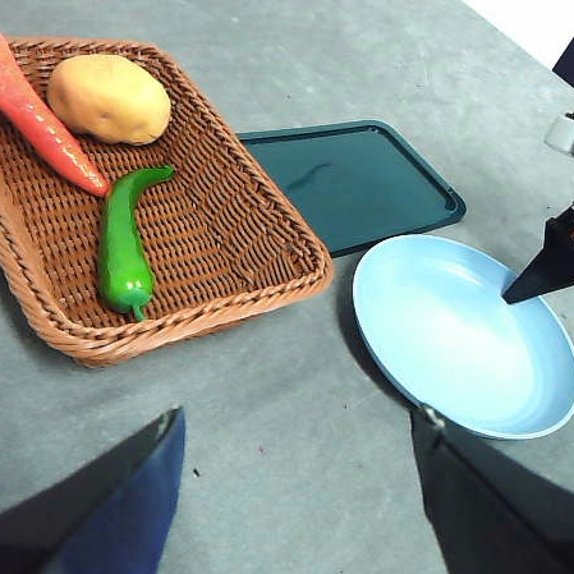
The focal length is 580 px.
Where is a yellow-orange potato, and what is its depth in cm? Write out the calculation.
Location: (110, 97)
Edge pixels: (96, 136), (124, 57)
Span in pixels = √((124 - 96)² + (136 - 57)²) = 84 px
Real span ≈ 6.4 cm
Distance from the camera = focal length × real span / span in pixels = 580 × 6.4 / 84 = 44.2 cm
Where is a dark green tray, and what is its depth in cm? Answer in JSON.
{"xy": [349, 179], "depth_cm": 57.4}
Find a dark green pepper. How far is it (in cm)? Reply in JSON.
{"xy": [123, 235], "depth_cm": 37.4}
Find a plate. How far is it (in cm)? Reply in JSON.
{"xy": [458, 343], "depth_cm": 47.9}
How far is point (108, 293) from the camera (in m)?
0.35
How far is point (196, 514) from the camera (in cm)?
31.7
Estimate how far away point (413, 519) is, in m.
0.36
